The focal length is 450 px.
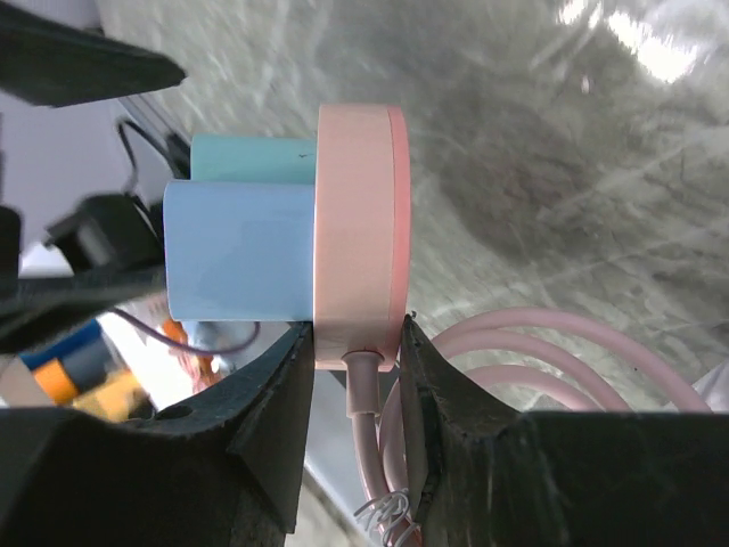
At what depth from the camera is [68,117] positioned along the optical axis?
60.2 cm

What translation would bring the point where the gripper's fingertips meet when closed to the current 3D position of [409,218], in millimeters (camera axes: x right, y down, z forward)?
(16, -34, -21)

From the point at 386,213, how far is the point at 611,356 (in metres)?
0.144

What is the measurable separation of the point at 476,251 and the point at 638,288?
0.081 metres

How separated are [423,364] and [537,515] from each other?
0.073 metres

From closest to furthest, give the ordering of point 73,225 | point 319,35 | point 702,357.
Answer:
point 702,357 < point 319,35 < point 73,225

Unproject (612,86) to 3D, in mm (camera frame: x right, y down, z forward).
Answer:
(82, -64, 152)

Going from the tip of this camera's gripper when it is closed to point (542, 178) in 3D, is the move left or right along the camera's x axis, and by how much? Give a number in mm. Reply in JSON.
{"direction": "right", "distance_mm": 77}

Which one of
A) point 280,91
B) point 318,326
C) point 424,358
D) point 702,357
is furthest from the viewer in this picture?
point 280,91

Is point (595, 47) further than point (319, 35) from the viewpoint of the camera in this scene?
No

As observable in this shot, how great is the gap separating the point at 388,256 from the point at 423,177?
4.95 inches

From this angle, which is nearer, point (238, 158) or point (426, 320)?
point (238, 158)

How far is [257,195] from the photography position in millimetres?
129

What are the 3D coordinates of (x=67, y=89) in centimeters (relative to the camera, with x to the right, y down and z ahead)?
(-11.7, -7.0, 17.0)

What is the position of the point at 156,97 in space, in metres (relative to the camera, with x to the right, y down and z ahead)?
(-0.238, -0.191, 0.488)

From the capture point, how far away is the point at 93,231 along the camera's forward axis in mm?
383

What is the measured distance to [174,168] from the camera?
50.0cm

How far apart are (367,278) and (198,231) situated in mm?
49

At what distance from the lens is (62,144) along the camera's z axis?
0.620 meters

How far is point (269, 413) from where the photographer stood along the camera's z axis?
72 millimetres

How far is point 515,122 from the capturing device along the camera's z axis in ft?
0.610

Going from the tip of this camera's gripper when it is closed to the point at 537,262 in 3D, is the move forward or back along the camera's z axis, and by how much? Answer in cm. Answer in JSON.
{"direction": "forward", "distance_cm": 6.3}

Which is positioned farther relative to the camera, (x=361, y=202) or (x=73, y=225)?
(x=73, y=225)

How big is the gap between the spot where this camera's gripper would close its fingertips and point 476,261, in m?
0.114

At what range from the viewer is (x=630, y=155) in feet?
0.520

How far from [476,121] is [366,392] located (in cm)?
13.2

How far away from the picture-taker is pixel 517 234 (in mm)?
213
